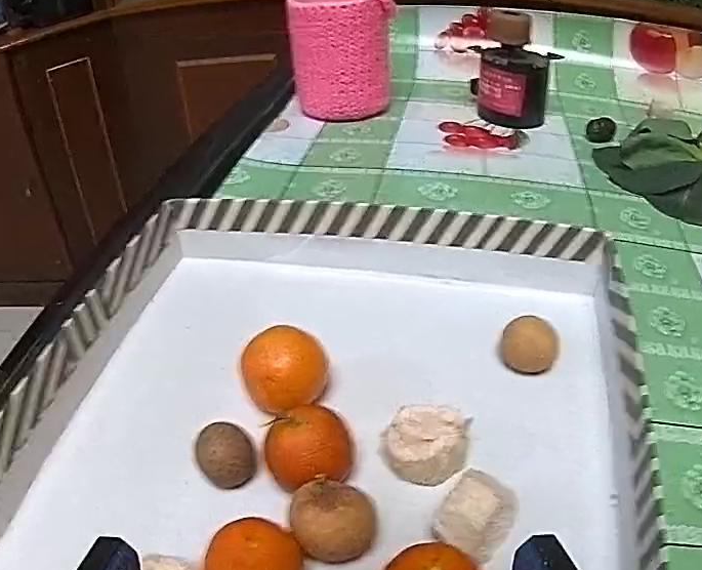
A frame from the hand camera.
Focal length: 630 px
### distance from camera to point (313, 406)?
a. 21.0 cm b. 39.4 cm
a.

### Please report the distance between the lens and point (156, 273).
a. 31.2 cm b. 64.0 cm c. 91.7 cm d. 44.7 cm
a.

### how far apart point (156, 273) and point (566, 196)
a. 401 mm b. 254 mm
b.

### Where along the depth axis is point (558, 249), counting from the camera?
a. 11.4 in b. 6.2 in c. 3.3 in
a.

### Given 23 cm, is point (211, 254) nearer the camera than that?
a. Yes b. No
b.

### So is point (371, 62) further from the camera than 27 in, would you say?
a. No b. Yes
a.

